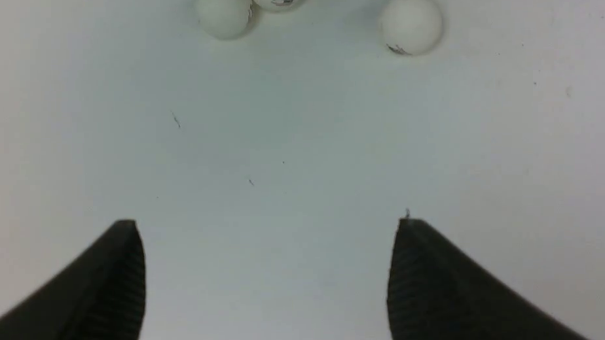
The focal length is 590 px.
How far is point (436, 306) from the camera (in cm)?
9.3
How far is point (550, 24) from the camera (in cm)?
38.1
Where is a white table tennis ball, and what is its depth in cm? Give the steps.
Location: (411, 16)
Opposite edges: (382, 30), (441, 15)
Span in pixels = sqrt((441 - 382)^2 + (30 - 15)^2) = 61 px
Real span: about 3.7 cm
Distance from the camera = focal length * real span / span in pixels = 590 * 3.7 / 61 = 35.8 cm
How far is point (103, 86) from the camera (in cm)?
41.7
